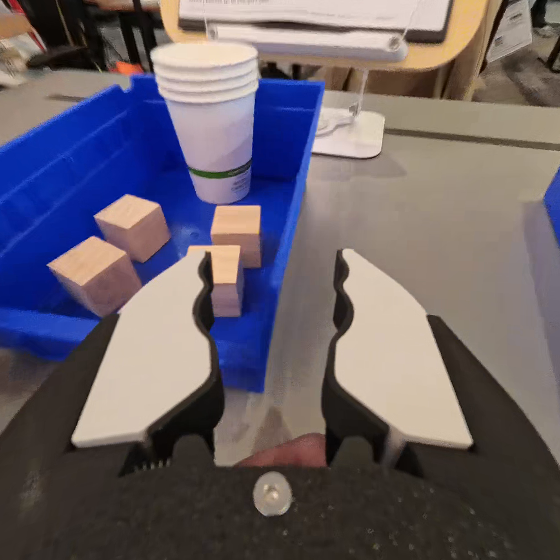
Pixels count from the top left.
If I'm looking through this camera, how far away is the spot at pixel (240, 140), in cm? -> 29.7 cm
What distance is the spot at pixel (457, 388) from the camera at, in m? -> 0.071 m
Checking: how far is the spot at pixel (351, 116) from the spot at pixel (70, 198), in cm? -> 41.4 cm
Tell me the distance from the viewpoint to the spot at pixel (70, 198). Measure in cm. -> 26.9 cm
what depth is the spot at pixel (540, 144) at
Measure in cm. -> 44.6 cm
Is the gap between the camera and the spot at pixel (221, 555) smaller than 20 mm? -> No
